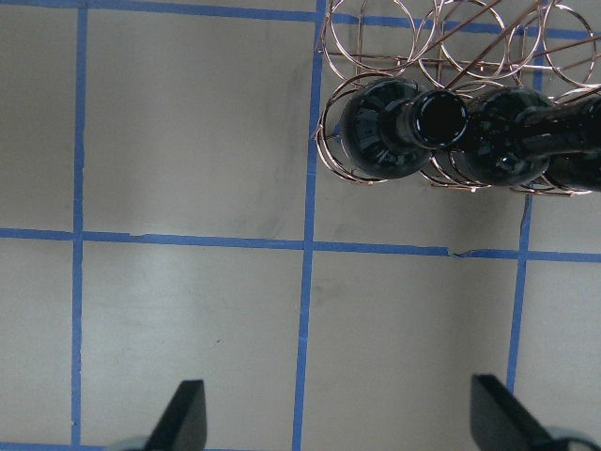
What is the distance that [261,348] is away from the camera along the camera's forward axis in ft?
1.561

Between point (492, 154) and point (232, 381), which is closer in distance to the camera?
point (492, 154)

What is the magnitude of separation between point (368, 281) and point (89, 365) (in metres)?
0.317

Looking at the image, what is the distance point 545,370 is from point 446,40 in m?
0.380

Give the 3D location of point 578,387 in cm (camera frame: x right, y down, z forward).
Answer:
(31.2, 18.8, 49.3)

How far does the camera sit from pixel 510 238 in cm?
47.4

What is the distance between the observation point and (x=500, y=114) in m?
0.297

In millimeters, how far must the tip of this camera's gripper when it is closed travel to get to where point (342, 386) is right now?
347

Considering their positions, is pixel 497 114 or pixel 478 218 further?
pixel 478 218

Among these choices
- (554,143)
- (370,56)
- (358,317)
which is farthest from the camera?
(358,317)

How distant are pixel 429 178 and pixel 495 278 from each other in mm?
136

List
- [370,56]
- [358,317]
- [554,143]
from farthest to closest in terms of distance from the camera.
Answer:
[358,317], [370,56], [554,143]

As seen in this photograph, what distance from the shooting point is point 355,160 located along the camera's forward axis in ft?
1.008

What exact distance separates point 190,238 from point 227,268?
0.168ft

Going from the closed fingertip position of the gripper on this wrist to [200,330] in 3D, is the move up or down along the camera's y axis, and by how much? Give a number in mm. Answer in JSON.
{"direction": "down", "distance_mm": 57}

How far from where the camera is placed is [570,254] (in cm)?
47.8

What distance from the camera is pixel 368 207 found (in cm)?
46.6

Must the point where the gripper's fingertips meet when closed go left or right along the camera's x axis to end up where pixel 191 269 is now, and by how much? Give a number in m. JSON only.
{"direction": "left", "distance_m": 0.134}

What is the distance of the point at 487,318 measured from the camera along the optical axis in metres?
0.482

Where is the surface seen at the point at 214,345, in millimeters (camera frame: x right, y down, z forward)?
(-100, 134, 474)

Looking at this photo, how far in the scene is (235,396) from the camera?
480 mm

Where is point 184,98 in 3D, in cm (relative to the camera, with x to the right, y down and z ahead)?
(-12.6, -12.9, 44.9)

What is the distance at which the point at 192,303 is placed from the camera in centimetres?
46.9

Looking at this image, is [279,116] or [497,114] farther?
[279,116]

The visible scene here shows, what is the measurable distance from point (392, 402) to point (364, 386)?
36 millimetres

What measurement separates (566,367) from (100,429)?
527 mm

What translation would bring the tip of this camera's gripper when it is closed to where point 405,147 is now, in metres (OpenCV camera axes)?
(0.052, -0.107, 0.115)
